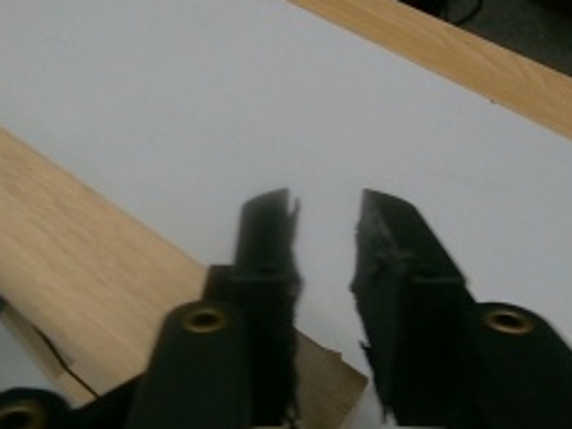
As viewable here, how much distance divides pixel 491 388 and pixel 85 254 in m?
0.089

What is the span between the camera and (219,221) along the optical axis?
28.0cm

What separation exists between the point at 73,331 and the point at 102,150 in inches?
8.72

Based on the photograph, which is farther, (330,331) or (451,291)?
(330,331)

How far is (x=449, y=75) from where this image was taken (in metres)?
0.406

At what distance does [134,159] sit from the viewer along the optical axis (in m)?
0.306

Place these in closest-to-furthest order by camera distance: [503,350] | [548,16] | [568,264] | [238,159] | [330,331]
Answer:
1. [503,350]
2. [330,331]
3. [568,264]
4. [238,159]
5. [548,16]

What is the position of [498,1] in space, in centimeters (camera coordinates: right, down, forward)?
(65.5, -65.7, 166.7)

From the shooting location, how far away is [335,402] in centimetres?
8.1

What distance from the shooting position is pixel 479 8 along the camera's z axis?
5.370ft

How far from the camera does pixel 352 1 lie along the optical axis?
0.471 metres

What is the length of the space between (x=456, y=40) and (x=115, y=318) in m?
0.406

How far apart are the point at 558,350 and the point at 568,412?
0.012m

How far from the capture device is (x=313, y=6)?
1.513ft

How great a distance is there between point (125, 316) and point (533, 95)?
0.374 meters

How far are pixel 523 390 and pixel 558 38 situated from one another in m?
1.746

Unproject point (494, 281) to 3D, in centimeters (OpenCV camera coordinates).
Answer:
(10.1, 3.2, 26.4)

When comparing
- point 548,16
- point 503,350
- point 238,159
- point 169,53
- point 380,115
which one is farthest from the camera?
point 548,16

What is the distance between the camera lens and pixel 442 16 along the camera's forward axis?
1.602m

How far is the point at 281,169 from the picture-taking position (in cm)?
30.6

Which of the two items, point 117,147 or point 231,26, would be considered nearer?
point 117,147

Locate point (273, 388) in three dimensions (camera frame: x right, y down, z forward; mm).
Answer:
(-2, 25, 78)

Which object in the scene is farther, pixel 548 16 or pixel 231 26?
pixel 548 16
